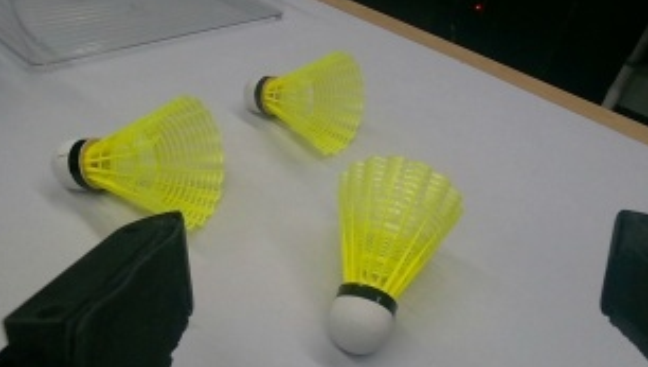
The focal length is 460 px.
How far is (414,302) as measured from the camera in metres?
0.218

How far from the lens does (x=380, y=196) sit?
0.668 feet

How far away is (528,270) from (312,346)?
13.0 centimetres

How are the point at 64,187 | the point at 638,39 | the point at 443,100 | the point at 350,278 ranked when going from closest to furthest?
1. the point at 350,278
2. the point at 64,187
3. the point at 443,100
4. the point at 638,39

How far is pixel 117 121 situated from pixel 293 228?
0.147 metres

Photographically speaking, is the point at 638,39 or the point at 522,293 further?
the point at 638,39

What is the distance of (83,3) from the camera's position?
34.8 centimetres

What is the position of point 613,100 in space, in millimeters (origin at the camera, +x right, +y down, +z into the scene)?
(982, -281, 1501)

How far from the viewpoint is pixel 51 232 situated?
0.228 meters

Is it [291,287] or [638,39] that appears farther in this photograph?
[638,39]

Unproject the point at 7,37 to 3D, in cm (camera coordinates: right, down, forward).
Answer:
(-23.0, -10.6, 35.3)

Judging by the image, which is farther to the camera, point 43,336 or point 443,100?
point 443,100

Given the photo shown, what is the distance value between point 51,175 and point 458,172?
0.810ft

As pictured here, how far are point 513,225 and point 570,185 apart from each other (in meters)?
0.078

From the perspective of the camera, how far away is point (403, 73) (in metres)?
0.432

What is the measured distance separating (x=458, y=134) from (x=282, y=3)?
0.250 m

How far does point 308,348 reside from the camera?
0.192 m

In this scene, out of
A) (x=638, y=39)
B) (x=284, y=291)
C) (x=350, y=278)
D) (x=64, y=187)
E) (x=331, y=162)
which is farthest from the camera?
(x=638, y=39)

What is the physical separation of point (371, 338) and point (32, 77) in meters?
0.308

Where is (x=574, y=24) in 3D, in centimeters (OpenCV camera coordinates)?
(89.5, -56.6, 159.3)

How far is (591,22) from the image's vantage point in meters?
1.538

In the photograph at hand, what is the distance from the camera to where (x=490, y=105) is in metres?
0.403

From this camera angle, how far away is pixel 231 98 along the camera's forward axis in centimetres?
35.2
